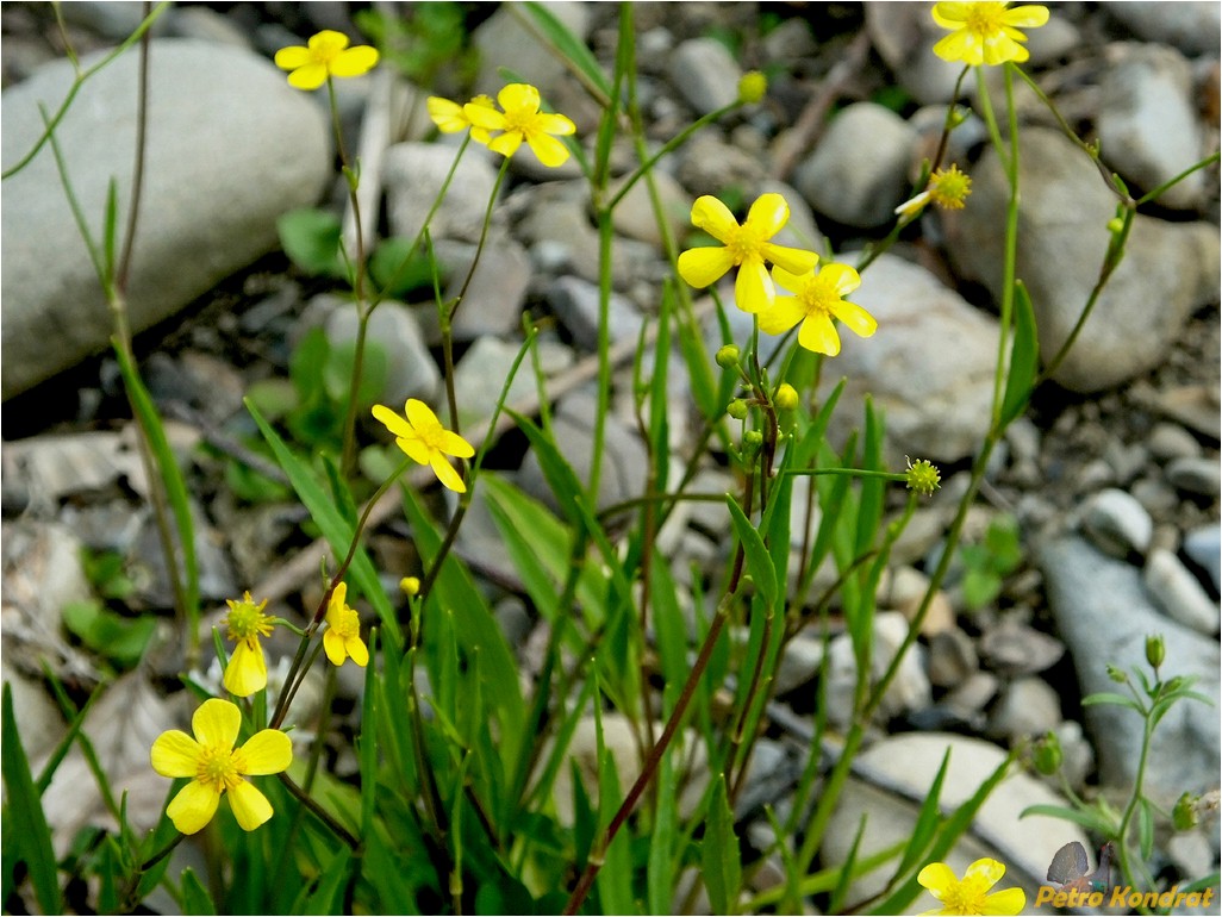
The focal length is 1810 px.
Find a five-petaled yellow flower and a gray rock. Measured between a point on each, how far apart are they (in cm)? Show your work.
Five-petaled yellow flower: at (743, 249), depth ≈ 20.9 cm
Gray rock: at (909, 786), depth ≈ 32.0 cm
Offset across the image ≈ 9.0 cm
Depth offset = 32.0 - 20.9 = 11.1 cm
Total distance = sqrt(offset across the image^2 + depth offset^2) = sqrt(9.0^2 + 11.1^2) = 14.3 cm
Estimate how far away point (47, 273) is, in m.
0.365
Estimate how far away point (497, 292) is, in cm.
41.2
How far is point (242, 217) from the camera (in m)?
0.401
